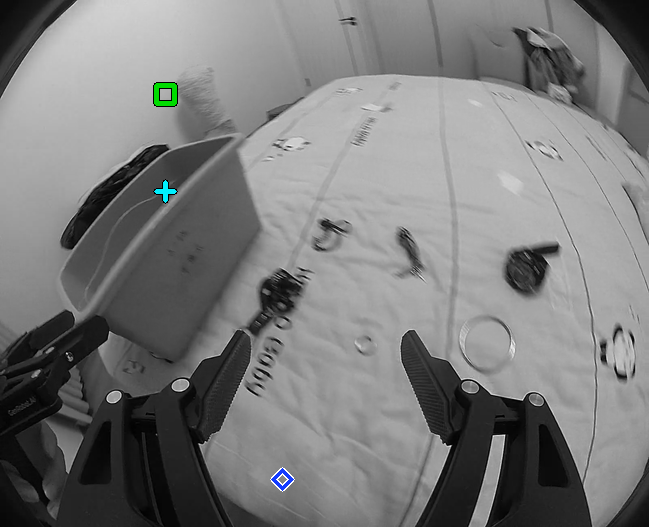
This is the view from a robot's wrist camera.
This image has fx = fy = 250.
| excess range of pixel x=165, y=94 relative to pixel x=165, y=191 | 72.4 cm. |
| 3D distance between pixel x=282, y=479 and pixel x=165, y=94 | 212.1 cm. |
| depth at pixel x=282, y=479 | 20.5 cm. |
